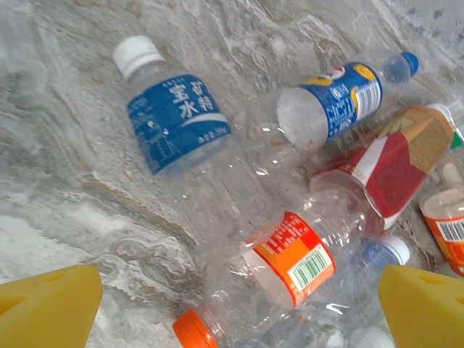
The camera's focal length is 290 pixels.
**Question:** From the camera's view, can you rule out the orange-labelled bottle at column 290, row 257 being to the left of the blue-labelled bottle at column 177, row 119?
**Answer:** yes

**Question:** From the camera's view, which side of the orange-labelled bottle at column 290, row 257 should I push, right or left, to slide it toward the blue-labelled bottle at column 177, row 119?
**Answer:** right

